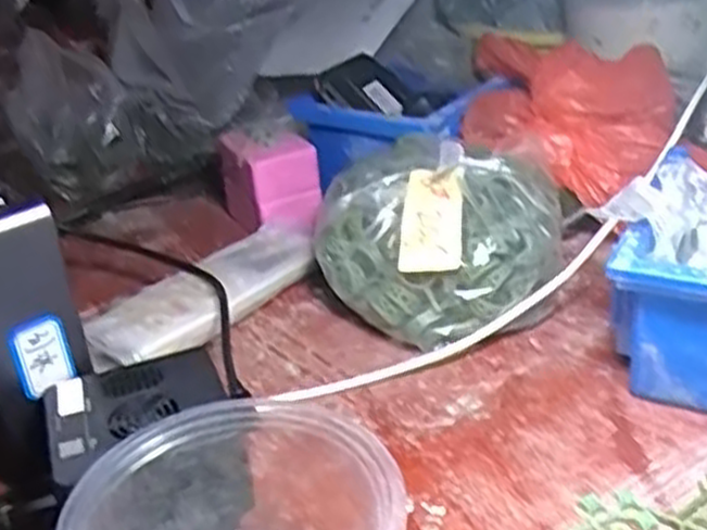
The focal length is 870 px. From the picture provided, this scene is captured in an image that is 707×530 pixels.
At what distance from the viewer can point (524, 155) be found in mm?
512

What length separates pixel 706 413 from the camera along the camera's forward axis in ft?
1.329

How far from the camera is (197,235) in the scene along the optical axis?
615 mm

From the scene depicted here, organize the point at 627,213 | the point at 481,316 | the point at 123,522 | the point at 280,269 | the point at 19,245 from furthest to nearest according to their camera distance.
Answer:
the point at 280,269, the point at 481,316, the point at 627,213, the point at 19,245, the point at 123,522

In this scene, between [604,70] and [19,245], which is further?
[604,70]

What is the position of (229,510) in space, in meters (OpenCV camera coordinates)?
(-0.051, 0.101, 0.354)

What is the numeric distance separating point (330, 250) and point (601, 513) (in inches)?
8.08

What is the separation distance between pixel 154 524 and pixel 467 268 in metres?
0.202

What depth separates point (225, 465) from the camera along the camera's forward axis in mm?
344

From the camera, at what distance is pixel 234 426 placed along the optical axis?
342 millimetres

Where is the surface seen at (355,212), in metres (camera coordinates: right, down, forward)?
(0.001, -0.029, 0.481)

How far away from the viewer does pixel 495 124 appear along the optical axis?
55.7 cm

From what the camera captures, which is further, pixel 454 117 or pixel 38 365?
pixel 454 117

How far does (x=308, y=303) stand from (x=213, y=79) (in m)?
0.251

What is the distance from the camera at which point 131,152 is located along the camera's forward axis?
0.718m

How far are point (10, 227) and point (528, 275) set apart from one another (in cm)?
25.8

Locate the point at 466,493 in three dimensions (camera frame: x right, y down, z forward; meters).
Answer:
(0.048, 0.098, 0.374)

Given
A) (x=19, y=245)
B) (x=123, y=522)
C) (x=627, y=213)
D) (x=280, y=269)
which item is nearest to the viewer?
(x=123, y=522)

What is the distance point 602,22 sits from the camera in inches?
24.38

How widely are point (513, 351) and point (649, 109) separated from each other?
0.187 metres

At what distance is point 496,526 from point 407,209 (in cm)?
18.1

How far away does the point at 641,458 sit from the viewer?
15.12 inches

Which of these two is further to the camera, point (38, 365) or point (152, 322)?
point (152, 322)
